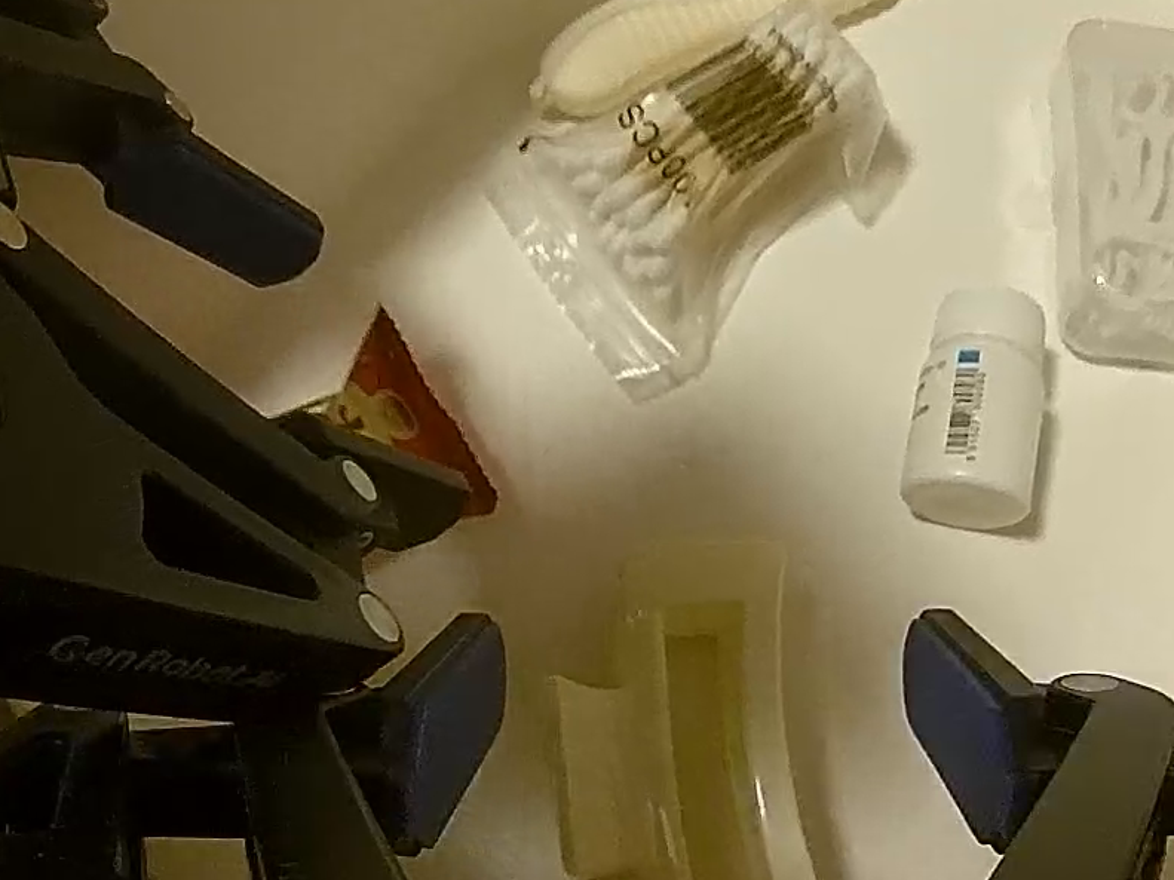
Splitting the image with a vertical line between the red snack packet at (x=399, y=402) and the small white bottle at (x=978, y=410), is the red snack packet at (x=399, y=402) in the left or right part?
Left
Looking through the camera, which side of the small white bottle at (x=978, y=410) does the red snack packet at (x=399, y=402) not sit on, right or left?
Right
